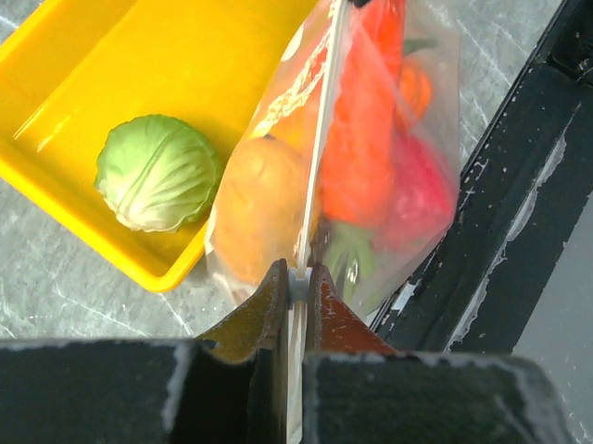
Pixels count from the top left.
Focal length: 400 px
If I'm looking through this camera, how far away is pixel 351,316? In cm, please. Tell me briefly.
9.3 centimeters or so.
Find the difference in distance from the camera, pixel 5,223 versus pixel 367,111. In cm, please. Answer in a sentence.
It's 19.9 centimeters farther away.
please estimate depth for pixel 208,67
In cm, please. Tell me briefly.
Roughly 41.2 centimeters from the viewpoint.
Of the two, pixel 389,264 and pixel 519,202, which is closest to the camera? Answer in a sentence.
I'd say pixel 389,264.
